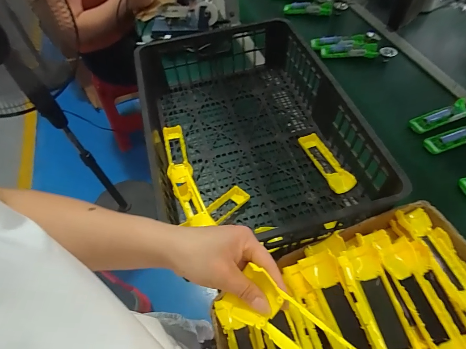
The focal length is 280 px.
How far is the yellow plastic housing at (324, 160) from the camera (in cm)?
63.6
